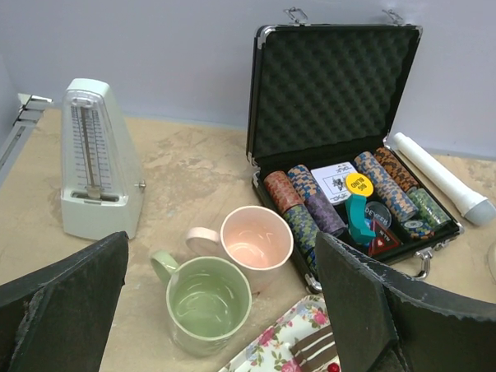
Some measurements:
Question: What's the sideways correction so the jaws line up with the white metronome near (104, 178)? Round it.
Answer: Left: 15 centimetres

Question: Does reaching the floral tray near (266, 360) mean moving the hand left or right?
Answer: Right

Question: How much more forward travel do the fingers need to be level with the white metronome near (104, 178)? Round it.
Answer: Approximately 18 centimetres

Question: what depth is the floral tray near (266, 360) at
Round it.
Answer: Approximately 37 centimetres

